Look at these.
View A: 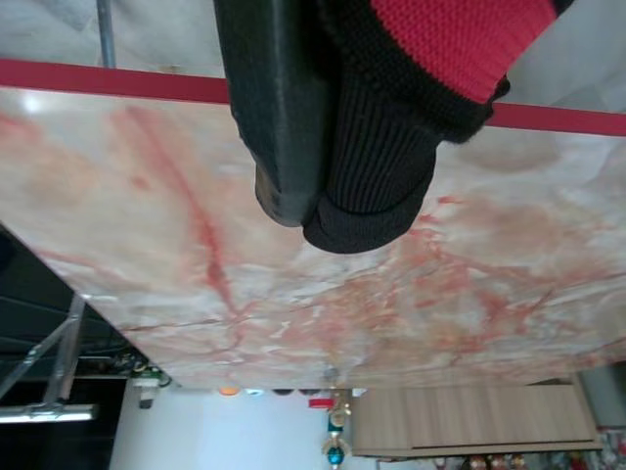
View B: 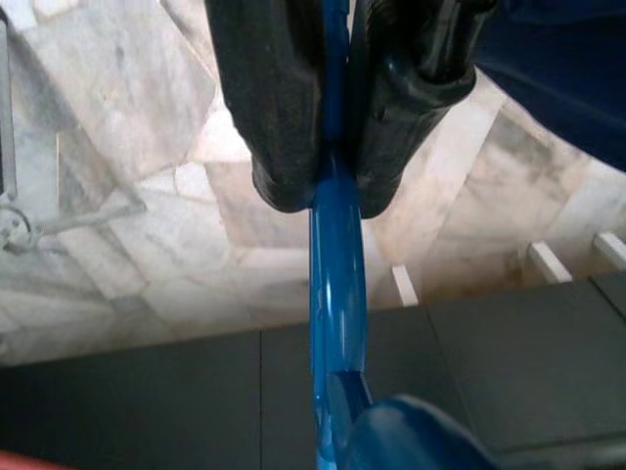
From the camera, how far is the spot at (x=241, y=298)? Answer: 114.2 centimeters.
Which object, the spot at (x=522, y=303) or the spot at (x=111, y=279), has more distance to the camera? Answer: The spot at (x=111, y=279).
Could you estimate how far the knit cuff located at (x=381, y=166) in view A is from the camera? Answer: 6.9 centimeters.
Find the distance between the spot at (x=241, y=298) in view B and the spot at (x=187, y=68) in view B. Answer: 64.0 centimeters.
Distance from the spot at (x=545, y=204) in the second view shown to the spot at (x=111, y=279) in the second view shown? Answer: 116.3 centimeters.
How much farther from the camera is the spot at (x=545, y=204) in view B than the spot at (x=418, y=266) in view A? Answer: 67.7 centimeters.
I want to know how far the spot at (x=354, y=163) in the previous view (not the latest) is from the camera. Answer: 6.8 centimeters.
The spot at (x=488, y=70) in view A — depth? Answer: 6.6 centimeters.
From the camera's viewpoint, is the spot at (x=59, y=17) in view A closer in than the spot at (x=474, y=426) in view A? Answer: Yes.
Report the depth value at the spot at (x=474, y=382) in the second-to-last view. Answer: 118.3 centimeters.
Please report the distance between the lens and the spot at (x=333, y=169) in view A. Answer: 6.9 centimeters.
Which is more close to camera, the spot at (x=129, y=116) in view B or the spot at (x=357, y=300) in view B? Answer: The spot at (x=357, y=300) in view B.
